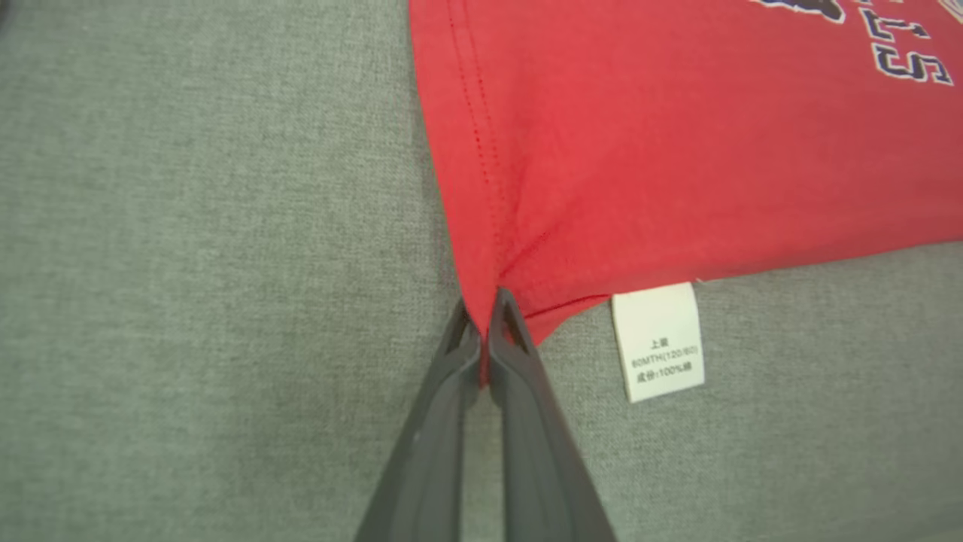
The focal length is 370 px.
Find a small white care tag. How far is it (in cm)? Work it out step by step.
Position in the image: (653, 313)
Endpoints: (651, 289), (669, 392)
Span in pixels = sqrt((669 - 651)^2 + (392 - 289)^2) = 105 px
Actual span: about 2.9 cm
Depth = focal length * actual span / span in pixels = 370 * 2.9 / 105 = 10.2 cm
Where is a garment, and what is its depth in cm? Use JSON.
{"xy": [687, 140], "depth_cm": 11.9}
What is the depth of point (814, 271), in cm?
12.1
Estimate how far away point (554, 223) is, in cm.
10.6
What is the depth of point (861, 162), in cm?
13.0
